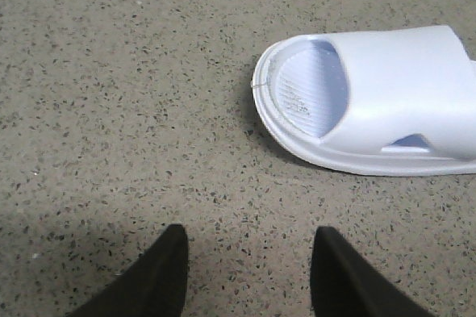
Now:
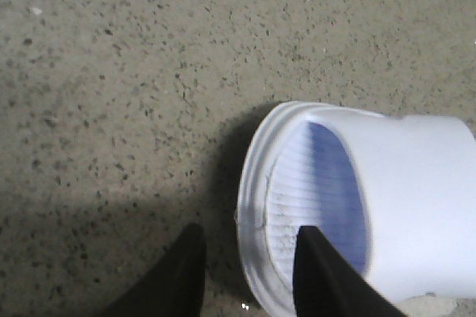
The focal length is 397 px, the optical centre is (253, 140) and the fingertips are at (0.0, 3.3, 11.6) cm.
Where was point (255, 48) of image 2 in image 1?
[278, 15]
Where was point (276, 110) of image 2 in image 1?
[287, 38]
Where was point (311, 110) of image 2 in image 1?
[313, 35]
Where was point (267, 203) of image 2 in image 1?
[274, 79]
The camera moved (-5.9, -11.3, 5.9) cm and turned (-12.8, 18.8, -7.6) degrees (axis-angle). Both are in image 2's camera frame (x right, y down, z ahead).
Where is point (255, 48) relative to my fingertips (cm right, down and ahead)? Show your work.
In image 1: (278, 15)
Lens distortion: small
With the camera's turn undone = (278, 15) rotated by (12.8, -18.8, 7.6) degrees = (166, -102)
Disparity in y = -102 − 48 = -150 px
Pixels from centre = -102 − 140 = -242 px
Depth = (focal length × move down − pixels from centre × move ahead) ÷ disparity = (397 × (-11.3) − (-242) × 5.9) ÷ (-150) = (-4486.1 − (-1427.8)) ÷ (-150) = -3058.3 ÷ (-150) = 20.4 cm
Right of the camera = (x − centre x) × depth ÷ focal length = (255 − 253) × 20.4 ÷ 397 = 0.1 cm
Down from the camera = (y − centre y) × depth ÷ focal length = (48 − 140) × 20.4 ÷ 397 = -4.7 cm
Offset = (right, down, depth) − fingertips = (0.1, -4.7, 20.4) − (0.0, 3.3, 11.6) = (0.1, -8.0, 8.8) cm
Would the fingertips close on that exact spot? no
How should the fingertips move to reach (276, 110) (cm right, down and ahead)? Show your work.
In image 1: (287, 38)
Lens distortion: small
With the camera's turn undone = (287, 38) rotated by (12.8, -18.8, 7.6) degrees = (173, -71)
Disparity in y = -71 − 110 = -181 px
Pixels from centre = -71 − 140 = -211 px
Depth = (focal length × move down − pixels from centre × move ahead) ÷ disparity = (397 × (-11.3) − (-211) × 5.9) ÷ (-181) = (-4486.1 − (-1244.9)) ÷ (-181) = -3241.2 ÷ (-181) = 17.9 cm
Right of the camera = (x − centre x) × depth ÷ focal length = (276 − 253) × 17.9 ÷ 397 = 1.0 cm
Down from the camera = (y − centre y) × depth ÷ focal length = (110 − 140) × 17.9 ÷ 397 = -1.4 cm
Offset = (right, down, depth) − fingertips = (1.0, -1.4, 17.9) − (0.0, 3.3, 11.6) = (1.0, -4.7, 6.3) cm
Would the fingertips close on that exact spot? no
